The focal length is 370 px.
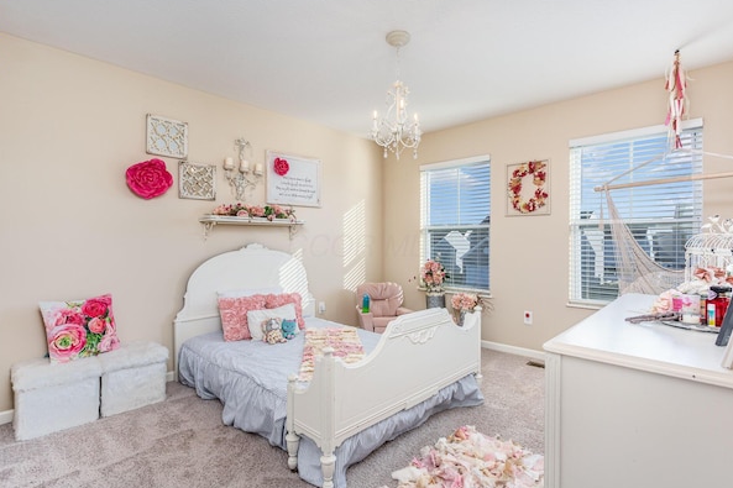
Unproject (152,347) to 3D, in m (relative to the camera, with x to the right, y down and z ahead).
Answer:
(-1.67, 0.81, 2.87)

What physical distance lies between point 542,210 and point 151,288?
3831 millimetres

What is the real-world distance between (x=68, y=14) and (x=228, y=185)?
1.69 meters

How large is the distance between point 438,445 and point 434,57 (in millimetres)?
2694

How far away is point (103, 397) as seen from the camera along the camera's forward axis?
2602 millimetres

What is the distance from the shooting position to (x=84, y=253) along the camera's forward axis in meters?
2.85

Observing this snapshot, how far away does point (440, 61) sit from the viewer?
9.37ft

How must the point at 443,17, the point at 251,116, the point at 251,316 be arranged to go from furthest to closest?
the point at 251,116, the point at 251,316, the point at 443,17

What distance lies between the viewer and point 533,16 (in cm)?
230

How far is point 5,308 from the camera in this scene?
2.53m

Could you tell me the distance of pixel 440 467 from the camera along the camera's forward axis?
2014mm

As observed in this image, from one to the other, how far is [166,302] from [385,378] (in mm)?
2213

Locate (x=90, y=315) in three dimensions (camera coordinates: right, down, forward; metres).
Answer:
(-2.03, 0.53, 2.72)

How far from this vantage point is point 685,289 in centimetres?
143

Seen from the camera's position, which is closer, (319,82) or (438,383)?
(438,383)

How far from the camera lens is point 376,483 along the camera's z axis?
1.93 m

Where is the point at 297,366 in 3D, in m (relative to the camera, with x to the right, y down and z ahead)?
(-0.47, 0.83, 2.51)

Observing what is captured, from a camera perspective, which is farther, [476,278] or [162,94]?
[476,278]

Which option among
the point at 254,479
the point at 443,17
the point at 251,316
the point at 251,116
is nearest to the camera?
the point at 254,479

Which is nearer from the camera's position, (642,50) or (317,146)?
(642,50)

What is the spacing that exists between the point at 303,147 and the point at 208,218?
4.74 feet

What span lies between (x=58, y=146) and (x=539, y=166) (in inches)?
167

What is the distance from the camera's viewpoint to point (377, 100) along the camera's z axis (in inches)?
143
